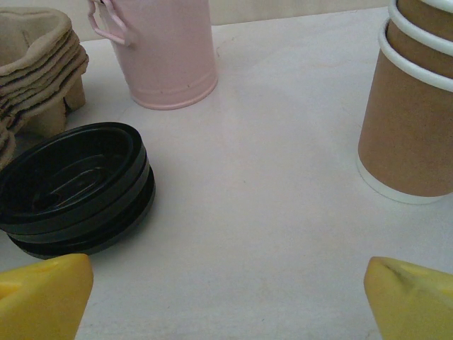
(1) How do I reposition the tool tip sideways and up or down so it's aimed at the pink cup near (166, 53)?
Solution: Adjust 5.0 cm to the left and 5.6 cm up.
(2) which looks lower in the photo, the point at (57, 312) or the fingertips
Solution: In the photo, the point at (57, 312) appears lower than the fingertips.
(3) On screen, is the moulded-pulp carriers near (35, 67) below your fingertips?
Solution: No.
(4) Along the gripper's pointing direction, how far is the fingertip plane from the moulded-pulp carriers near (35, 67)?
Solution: 13.5 cm or so.
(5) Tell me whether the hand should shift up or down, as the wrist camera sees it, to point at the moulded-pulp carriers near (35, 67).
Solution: Looks like up.
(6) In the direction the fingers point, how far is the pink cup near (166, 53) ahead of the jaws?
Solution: 16.9 cm ahead.
